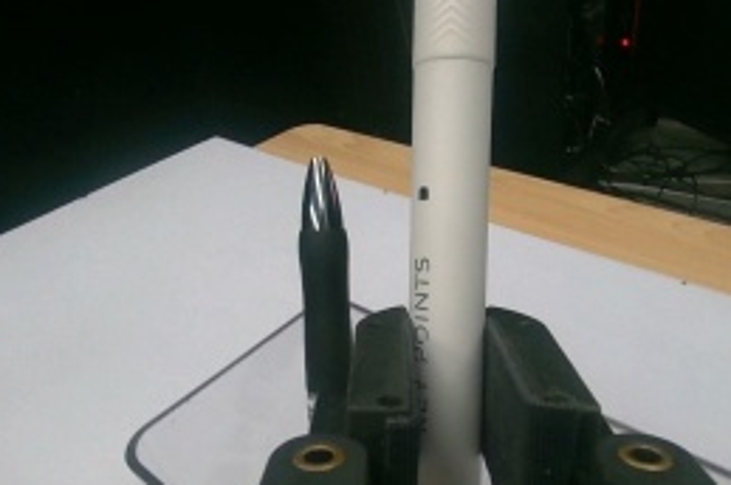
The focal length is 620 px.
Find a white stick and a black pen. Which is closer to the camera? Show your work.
White stick: pixel (458, 49), depth ≈ 8.5 cm
Black pen: pixel (320, 238), depth ≈ 14.1 cm
Comparison: 8.5 < 14.1
Answer: white stick
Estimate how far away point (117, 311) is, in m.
0.344
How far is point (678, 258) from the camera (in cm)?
35.6
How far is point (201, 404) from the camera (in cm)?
13.3
